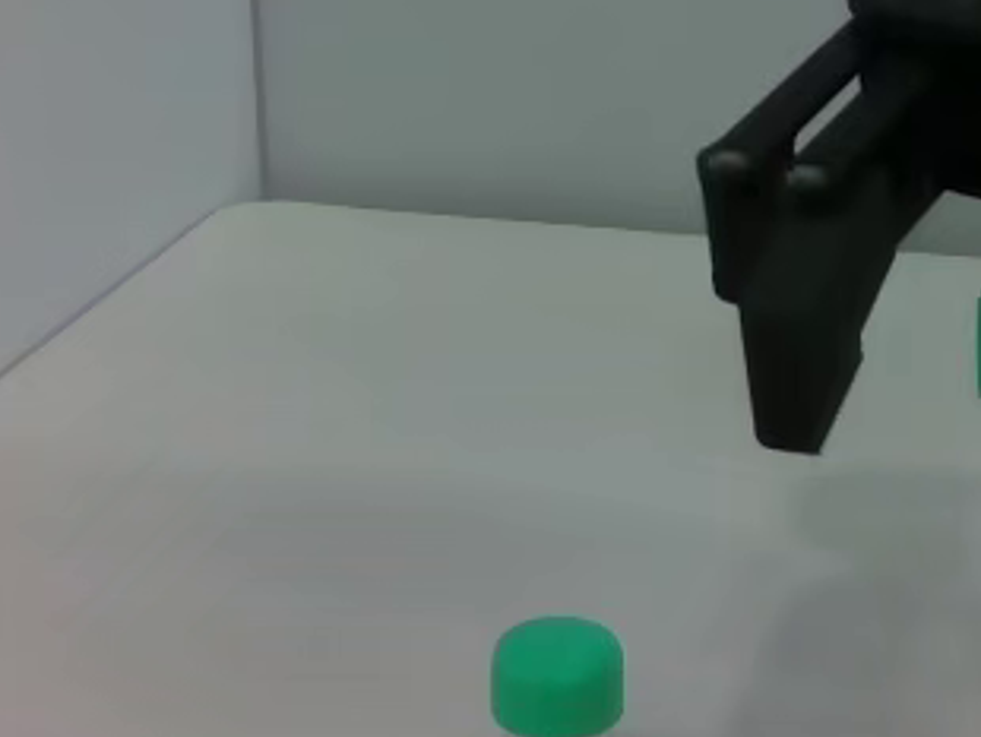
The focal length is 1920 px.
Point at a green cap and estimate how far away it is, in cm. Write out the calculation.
Position in the image: (558, 668)
Endpoints: (492, 680), (621, 680)
Span in pixels = 621 - 492 = 129 px
Real span ≈ 2.0 cm
Distance = focal length × real span / span in pixels = 1920 × 2.0 / 129 = 29.8 cm
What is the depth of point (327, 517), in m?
0.590
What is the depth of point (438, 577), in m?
0.556
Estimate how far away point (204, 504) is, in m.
0.597
